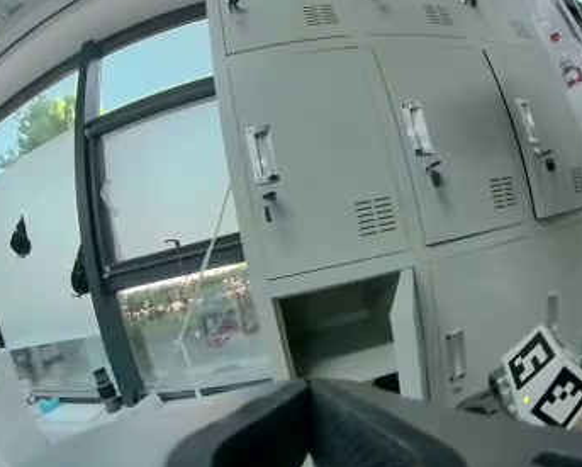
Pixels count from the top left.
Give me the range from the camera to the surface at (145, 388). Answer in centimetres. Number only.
114.1
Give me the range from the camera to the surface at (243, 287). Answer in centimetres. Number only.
115.5
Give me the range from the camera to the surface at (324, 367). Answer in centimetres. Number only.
54.7
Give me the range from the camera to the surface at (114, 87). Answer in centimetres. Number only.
128.1
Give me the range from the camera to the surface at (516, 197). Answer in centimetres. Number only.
42.8
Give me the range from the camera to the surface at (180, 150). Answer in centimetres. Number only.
120.3
